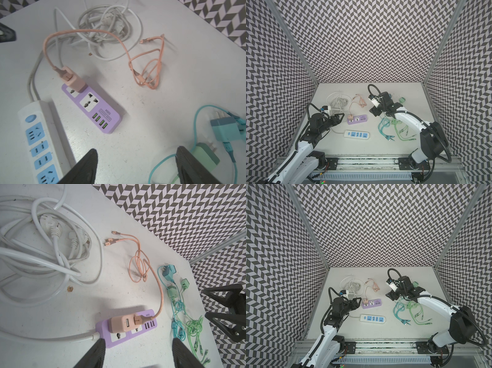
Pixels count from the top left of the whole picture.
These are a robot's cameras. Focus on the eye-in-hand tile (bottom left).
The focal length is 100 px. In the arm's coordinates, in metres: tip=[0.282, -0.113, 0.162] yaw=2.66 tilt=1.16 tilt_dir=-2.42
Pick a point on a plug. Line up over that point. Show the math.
Plug: pixel (121, 324)
Going straight down, the gripper lands at: (85, 350)
Offset right in the image ≈ 0.028 m
Offset up in the image ≈ 0.034 m
Image right, in the arm's axes = (cos(yaw), sin(yaw)) = (cos(2.66), sin(2.66)) = (-0.886, 0.463)
Image up, in the arm's axes = (-sin(yaw), cos(yaw)) = (-0.463, -0.886)
Move = offset right × image right + offset up × image up = 0.028 × (-0.886, 0.463) + 0.034 × (-0.463, -0.886) = (-0.041, -0.017) m
Goal = tip + move = (0.282, -0.113) + (-0.041, -0.017) = (0.241, -0.130) m
Length of the move = √((-0.041)² + (-0.017)²) = 0.044 m
Lined up before moving (within 0.02 m)? 0.044 ≥ 0.02, so no
